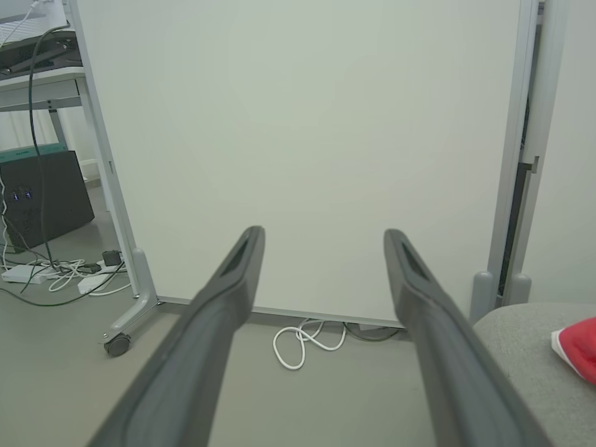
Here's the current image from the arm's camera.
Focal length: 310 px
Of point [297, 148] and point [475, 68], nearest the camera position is point [475, 68].
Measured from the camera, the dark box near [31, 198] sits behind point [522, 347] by 1.376m.
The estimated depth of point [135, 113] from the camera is 0.799m.
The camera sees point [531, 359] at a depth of 0.300m.
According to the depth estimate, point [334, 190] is 0.701m from the camera.
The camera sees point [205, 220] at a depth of 0.850m.
